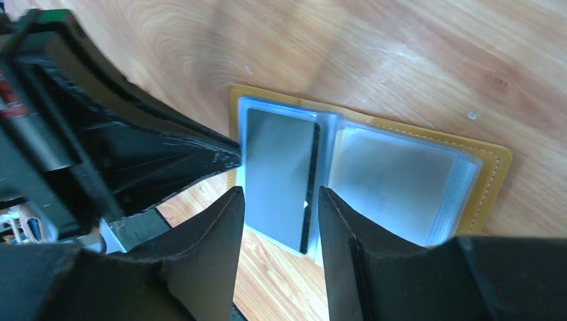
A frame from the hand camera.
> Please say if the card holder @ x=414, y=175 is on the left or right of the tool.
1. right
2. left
1
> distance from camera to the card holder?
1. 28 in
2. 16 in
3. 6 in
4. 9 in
3
